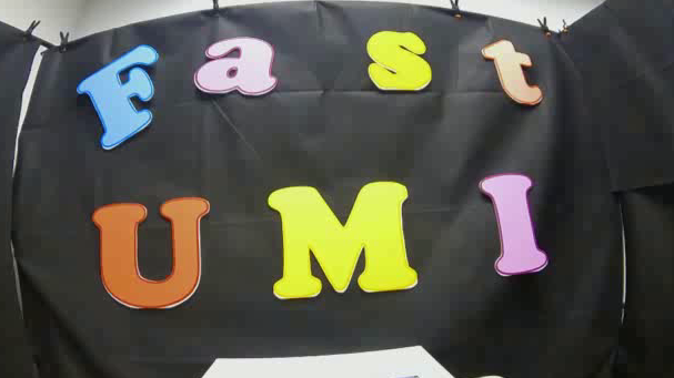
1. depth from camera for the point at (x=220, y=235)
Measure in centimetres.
75.7 centimetres
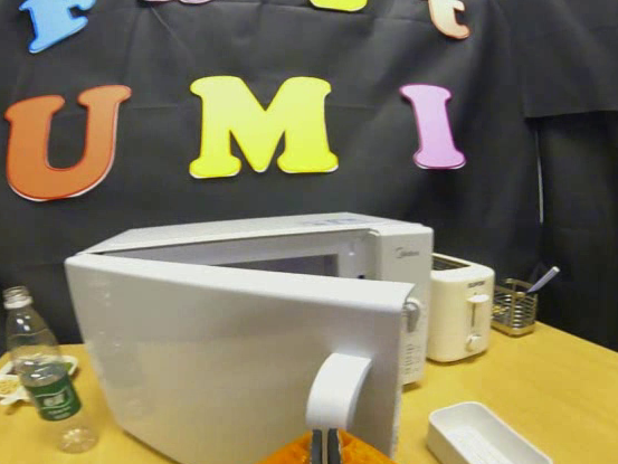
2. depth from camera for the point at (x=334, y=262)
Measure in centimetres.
39.5 centimetres
